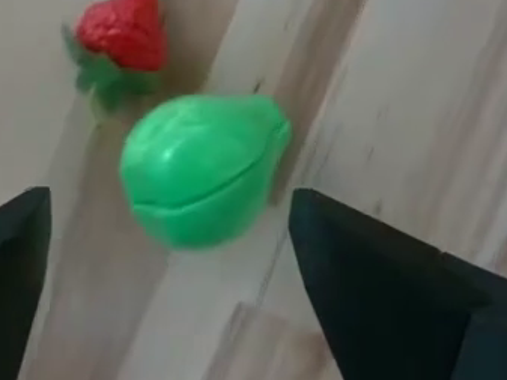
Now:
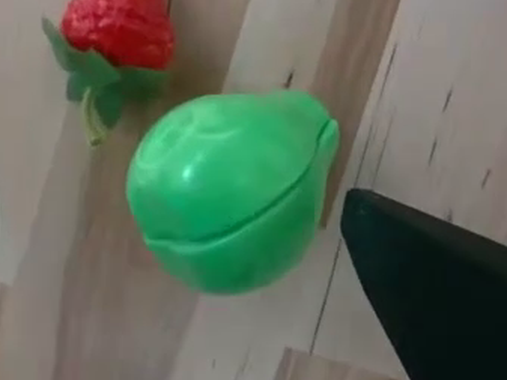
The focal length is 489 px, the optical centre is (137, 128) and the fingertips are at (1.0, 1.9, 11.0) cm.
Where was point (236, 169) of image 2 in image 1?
[204, 154]
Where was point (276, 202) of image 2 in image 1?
[232, 180]
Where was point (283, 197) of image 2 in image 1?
[239, 178]
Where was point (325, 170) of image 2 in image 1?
[276, 159]
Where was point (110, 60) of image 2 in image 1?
[115, 62]
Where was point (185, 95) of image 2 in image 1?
[173, 92]
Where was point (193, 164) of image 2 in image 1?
[172, 149]
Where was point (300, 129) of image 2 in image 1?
[256, 128]
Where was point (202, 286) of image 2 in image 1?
[173, 242]
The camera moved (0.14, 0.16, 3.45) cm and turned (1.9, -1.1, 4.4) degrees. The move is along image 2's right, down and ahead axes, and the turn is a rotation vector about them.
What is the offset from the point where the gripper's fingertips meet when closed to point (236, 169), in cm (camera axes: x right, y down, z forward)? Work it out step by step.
Same point in image 1: (204, 154)
Lens distortion: small
With the camera's turn undone = (204, 154) rotated by (-1.9, 1.1, -4.4) degrees = (216, 165)
Parallax in x = 216 - 236 = -20 px
Pixels from centre = 216 - 137 = 79 px
Depth = (focal length · move right - pixels from centre · move ahead) / parallax = (489 · 0.14 - 79 · 3.45) / (-20) = (68.46 - 272.55) / (-20) = -204.09 / (-20) = 10.2 cm
Right of the camera = (x - centre x) · depth / focal length = (236 - 137) · 10.2 / 489 = 2.1 cm
Down from the camera = (y - centre y) · depth / focal length = (169 - 128) · 10.2 / 489 = 0.9 cm
From the fingertips = (right, down, depth) - fingertips = (2.1, 0.9, 10.2) - (1.0, 1.9, 11.0) = (1.1, -1.0, -0.8) cm
Between the fingers? maybe
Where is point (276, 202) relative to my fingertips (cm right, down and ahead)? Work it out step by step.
Same point in image 1: (232, 180)
Lens distortion: small
With the camera's turn undone = (232, 180) rotated by (-1.9, 1.1, -4.4) degrees = (247, 189)
Parallax in x = 247 - 276 = -29 px
Pixels from centre = 247 - 137 = 110 px
Depth = (focal length · move right - pixels from centre · move ahead) / parallax = (489 · 0.14 - 110 · 3.45) / (-29) = (68.46 - 379.5) / (-29) = -311.04 / (-29) = 10.7 cm
Right of the camera = (x - centre x) · depth / focal length = (276 - 137) · 10.7 / 489 = 3.0 cm
Down from the camera = (y - centre y) · depth / focal length = (202 - 128) · 10.7 / 489 = 1.6 cm
From the fingertips = (right, down, depth) - fingertips = (3.0, 1.6, 10.7) - (1.0, 1.9, 11.0) = (2.0, -0.3, -0.3) cm
Between the fingers? maybe
